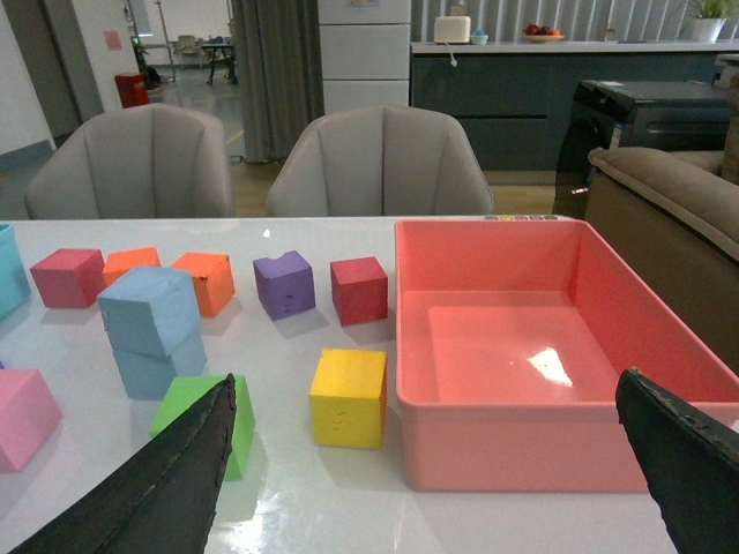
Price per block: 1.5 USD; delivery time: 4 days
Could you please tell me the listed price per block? The listed price is 1.5 USD per block.
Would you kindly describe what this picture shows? A white table holds colorful blocks and an empty reddish bin, with dark gripper fingers in the foreground and chairs, a sofa and cabinets behind.
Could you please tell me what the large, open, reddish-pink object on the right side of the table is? It is an empty plastic bin.
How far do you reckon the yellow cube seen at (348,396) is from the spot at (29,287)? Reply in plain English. ~21.4 inches
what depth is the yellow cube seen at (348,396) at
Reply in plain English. It's 14.8 inches away.
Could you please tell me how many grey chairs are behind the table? Two chairs.
